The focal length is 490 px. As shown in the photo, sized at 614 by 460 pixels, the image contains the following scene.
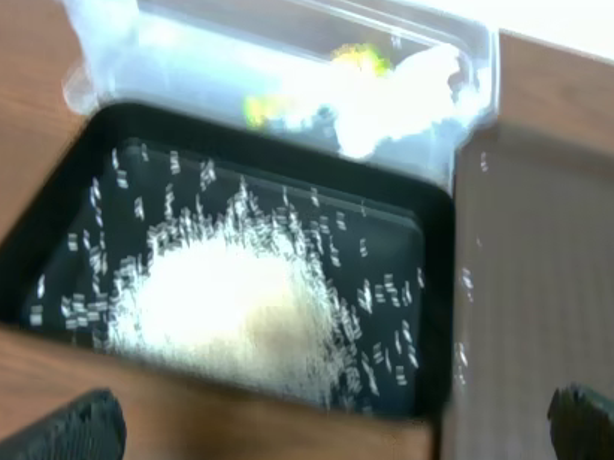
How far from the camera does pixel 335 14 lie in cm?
42.1

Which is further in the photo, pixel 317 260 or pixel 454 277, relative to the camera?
pixel 317 260

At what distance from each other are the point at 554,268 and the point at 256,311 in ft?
0.808

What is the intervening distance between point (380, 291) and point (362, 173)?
9.1 cm

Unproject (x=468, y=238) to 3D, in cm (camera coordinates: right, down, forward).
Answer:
(13.1, 0.7, 38.8)

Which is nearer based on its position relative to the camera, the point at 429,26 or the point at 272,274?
the point at 272,274

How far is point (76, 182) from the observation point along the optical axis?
0.337m

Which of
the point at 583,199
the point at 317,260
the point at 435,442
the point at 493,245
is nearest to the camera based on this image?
the point at 435,442

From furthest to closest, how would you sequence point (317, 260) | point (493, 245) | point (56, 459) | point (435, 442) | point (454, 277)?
point (493, 245) → point (317, 260) → point (454, 277) → point (435, 442) → point (56, 459)

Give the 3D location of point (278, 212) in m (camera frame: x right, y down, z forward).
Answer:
(-0.021, -0.013, 0.371)

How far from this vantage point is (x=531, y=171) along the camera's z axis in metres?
0.448

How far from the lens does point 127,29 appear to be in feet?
1.106

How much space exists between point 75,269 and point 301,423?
174mm

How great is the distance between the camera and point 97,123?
13.82 inches

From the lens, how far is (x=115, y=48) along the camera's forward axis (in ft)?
1.163

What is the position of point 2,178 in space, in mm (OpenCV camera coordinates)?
(-215, -36, 354)

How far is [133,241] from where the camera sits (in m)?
0.337

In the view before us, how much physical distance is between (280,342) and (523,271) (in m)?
0.206

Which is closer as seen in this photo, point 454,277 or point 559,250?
point 454,277

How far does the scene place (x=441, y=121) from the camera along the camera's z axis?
1.080 feet

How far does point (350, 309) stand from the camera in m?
0.333

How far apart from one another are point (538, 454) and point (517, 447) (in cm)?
1.4

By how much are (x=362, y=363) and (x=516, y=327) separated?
124 millimetres
